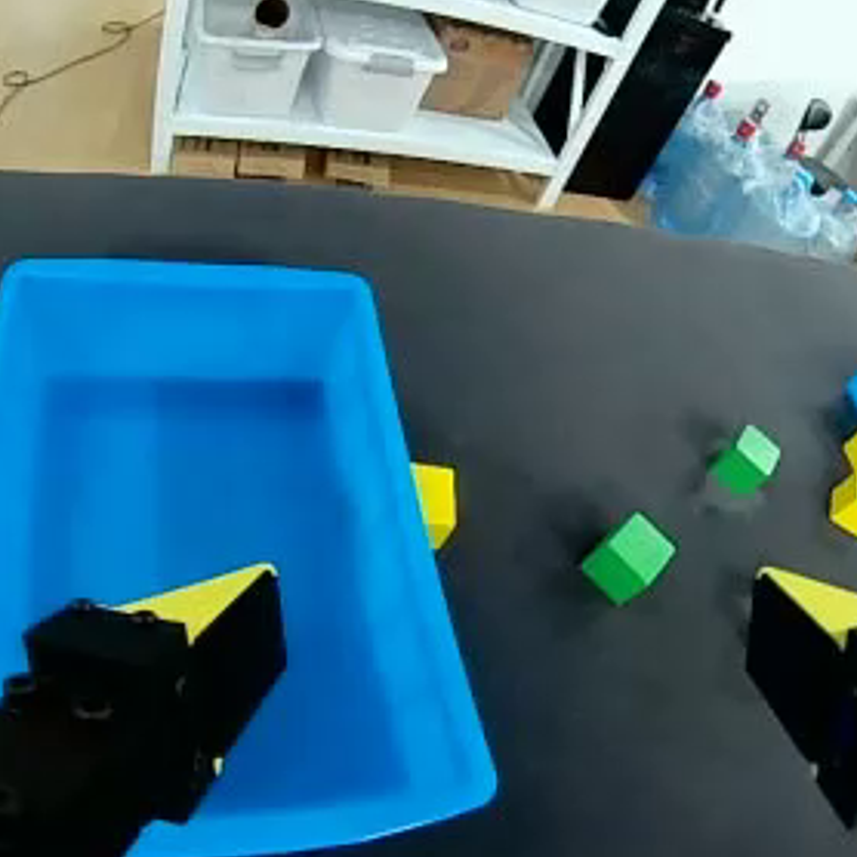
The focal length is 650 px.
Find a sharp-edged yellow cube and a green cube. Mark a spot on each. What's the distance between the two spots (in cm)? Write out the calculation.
Sharp-edged yellow cube: at (439, 482), depth ≈ 29.4 cm
Green cube: at (630, 556), depth ≈ 30.2 cm
Difference across the image ≈ 10.0 cm
Depth difference = 30.2 - 29.4 = 0.8 cm
Total distance = sqrt(difference across the image^2 + depth difference^2) = sqrt(10.0^2 + 0.8^2) = 10.0 cm
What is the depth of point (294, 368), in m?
0.32
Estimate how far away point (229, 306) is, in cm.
26.9
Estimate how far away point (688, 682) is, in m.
0.29
